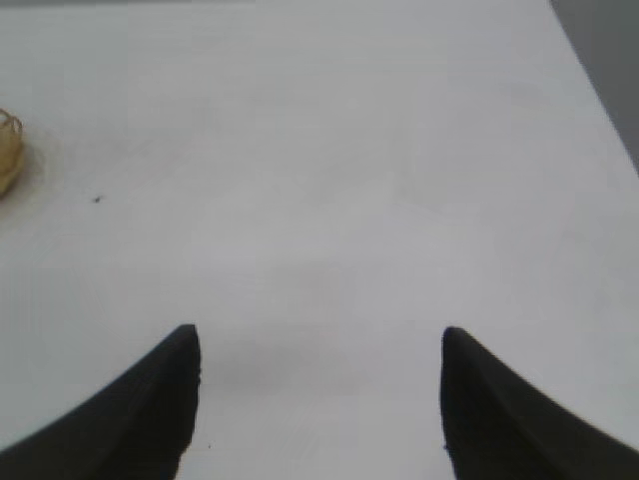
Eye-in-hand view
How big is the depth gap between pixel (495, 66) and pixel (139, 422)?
16.5 inches
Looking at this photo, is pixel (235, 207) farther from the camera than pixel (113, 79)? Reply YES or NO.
NO
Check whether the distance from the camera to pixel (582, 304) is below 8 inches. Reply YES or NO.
NO
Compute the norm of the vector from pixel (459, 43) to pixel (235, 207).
11.7 inches
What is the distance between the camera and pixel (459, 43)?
20.7 inches
